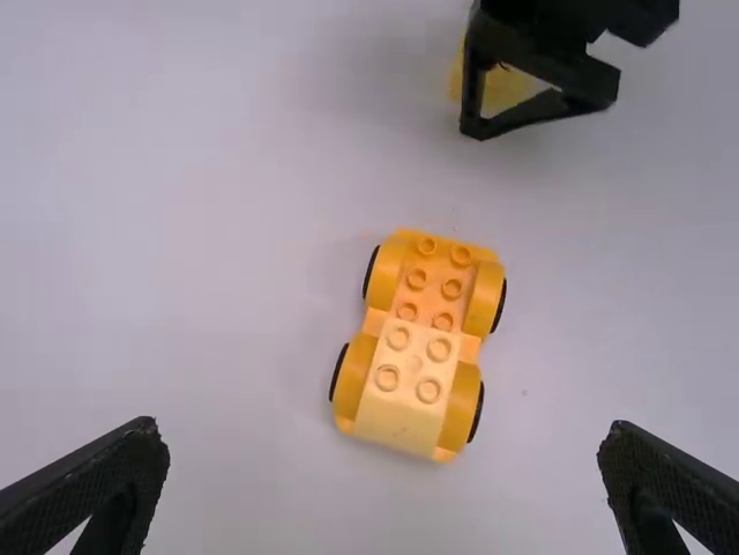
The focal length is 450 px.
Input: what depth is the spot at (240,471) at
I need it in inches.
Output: The camera is 7.7 in from the spot at (240,471).
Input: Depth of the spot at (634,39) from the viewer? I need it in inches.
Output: The depth is 6.6 in.
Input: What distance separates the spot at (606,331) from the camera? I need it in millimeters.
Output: Close to 213 mm.
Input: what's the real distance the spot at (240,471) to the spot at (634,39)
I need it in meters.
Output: Approximately 0.234 m.
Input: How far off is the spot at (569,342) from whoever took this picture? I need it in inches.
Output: Maybe 8.3 in.
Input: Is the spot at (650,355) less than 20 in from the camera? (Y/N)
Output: Y.
